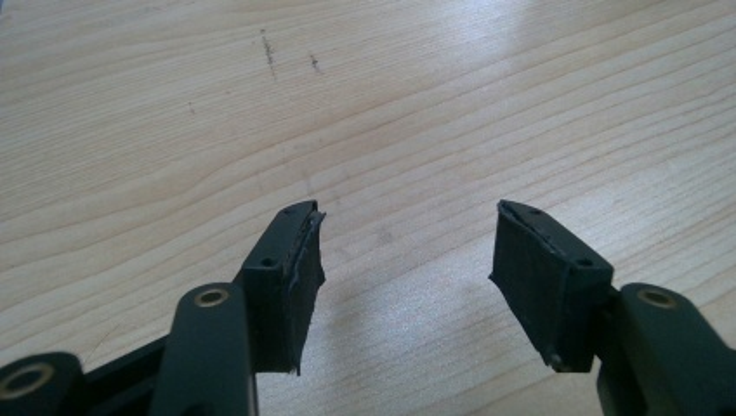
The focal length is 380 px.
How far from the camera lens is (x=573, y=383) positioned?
11.2cm

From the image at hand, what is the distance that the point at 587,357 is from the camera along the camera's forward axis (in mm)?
74

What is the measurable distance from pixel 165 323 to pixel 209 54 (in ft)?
0.46

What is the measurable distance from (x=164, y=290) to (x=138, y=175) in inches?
2.30

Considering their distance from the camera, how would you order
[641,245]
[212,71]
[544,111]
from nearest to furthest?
[641,245] < [544,111] < [212,71]

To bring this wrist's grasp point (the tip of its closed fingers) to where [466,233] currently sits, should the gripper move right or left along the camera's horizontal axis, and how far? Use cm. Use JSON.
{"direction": "right", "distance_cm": 2.6}

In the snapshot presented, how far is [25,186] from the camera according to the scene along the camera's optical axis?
0.555ft

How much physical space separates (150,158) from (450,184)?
133mm

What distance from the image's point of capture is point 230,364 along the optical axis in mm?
53

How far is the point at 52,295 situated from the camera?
142 millimetres

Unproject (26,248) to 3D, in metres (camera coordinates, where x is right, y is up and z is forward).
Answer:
(-0.140, -0.017, 0.153)

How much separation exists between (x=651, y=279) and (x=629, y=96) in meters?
0.08

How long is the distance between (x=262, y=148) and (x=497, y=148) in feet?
0.33

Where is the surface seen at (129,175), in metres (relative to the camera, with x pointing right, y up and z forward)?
(-0.106, 0.014, 0.166)

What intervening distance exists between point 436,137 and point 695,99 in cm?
10.9

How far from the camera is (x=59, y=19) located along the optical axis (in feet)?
0.75

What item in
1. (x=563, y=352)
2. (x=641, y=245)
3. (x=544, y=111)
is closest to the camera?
(x=563, y=352)

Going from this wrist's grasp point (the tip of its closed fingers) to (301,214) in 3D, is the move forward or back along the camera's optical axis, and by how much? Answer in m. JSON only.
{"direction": "back", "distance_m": 0.022}

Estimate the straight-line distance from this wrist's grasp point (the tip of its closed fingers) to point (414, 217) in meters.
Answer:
0.03

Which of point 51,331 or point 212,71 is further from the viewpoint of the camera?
point 212,71

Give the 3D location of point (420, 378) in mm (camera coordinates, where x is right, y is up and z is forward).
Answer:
(16, -53, 116)

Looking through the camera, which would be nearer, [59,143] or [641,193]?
[641,193]

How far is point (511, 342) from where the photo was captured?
119mm

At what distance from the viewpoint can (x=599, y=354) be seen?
70mm

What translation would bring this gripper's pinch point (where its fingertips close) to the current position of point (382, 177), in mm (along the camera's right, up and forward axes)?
(-4, 20, 39)

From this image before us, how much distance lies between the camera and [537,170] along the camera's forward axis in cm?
14.7

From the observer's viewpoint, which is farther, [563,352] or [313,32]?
[313,32]
